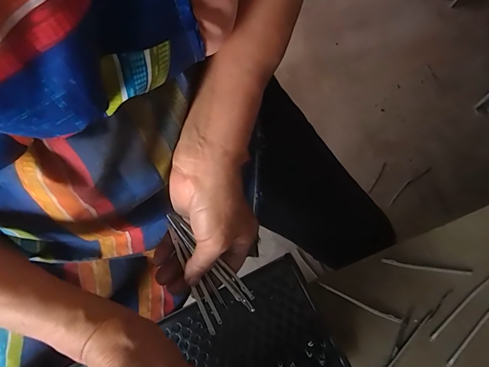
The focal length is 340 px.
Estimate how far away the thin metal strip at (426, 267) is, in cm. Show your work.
Endpoints: (380, 261), (472, 274)
Physical size ≈ 11.4 cm
Apparent size = √((472 − 380)² + (274 − 261)²) = 93 px
Distance = focal length × physical size ÷ apparent size = 340 × 11.4 ÷ 93 = 41.7 cm
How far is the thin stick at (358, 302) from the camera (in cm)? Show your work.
Endpoints: (318, 284), (401, 322)
Physical size ≈ 11.2 cm
Apparent size = √((401 − 318)² + (322 − 284)²) = 91 px
Distance = focal length × physical size ÷ apparent size = 340 × 11.2 ÷ 91 = 41.8 cm
